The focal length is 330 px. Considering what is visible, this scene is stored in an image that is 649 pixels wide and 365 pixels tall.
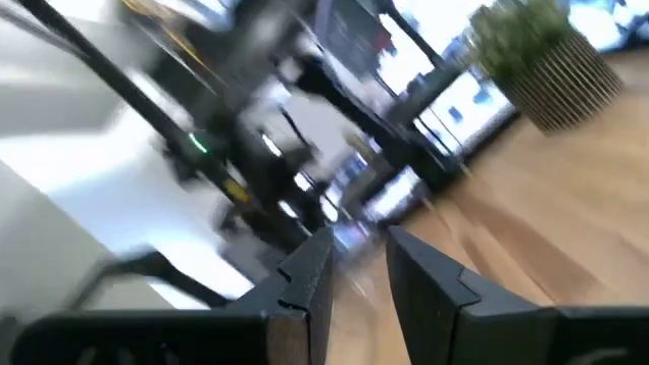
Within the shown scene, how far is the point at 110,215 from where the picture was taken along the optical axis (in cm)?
311.4

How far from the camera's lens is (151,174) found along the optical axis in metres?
3.54

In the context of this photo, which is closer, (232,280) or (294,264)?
(294,264)

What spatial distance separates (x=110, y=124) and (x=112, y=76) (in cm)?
334.9

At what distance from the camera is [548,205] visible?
42.0cm

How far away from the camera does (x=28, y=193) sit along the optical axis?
2.93 m

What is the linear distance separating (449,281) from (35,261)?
3914mm

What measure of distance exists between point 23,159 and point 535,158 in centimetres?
395.0

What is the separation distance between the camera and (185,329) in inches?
1.37

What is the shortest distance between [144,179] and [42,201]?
0.83 m

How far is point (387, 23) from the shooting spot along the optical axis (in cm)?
164.9

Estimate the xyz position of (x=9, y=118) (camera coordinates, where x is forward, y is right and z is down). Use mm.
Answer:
(2888, -2691, -545)

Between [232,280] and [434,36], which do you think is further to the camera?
[232,280]

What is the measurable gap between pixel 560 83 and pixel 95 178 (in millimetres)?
3757

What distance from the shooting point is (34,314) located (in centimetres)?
296.5

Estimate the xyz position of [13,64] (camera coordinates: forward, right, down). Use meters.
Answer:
(2.734, -2.510, -0.952)

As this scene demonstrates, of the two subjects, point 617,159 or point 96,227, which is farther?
point 96,227

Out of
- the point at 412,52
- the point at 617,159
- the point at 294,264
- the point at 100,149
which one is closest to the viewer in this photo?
the point at 294,264

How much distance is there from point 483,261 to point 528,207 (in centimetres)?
10.0

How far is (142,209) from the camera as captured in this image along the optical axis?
10.784 ft

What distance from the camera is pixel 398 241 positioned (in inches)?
3.61

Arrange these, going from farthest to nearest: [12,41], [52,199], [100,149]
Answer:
1. [100,149]
2. [52,199]
3. [12,41]

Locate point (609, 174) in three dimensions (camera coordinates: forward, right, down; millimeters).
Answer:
(377, 335, -9)
